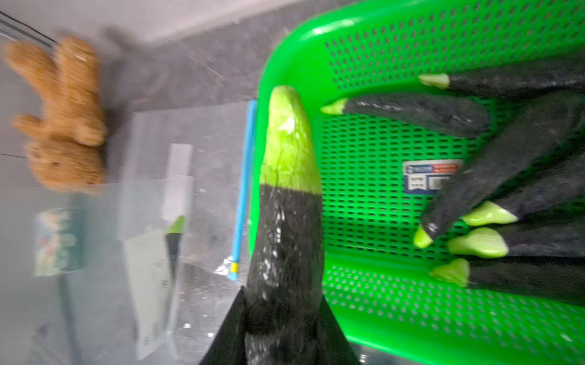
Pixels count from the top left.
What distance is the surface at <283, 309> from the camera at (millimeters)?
64 millimeters
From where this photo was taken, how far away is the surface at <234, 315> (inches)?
2.5 inches
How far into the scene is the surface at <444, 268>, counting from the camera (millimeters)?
201 millimeters
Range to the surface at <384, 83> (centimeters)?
23.6 centimeters
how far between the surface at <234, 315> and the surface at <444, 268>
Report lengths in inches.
8.9 inches
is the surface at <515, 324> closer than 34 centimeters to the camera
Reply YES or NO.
YES
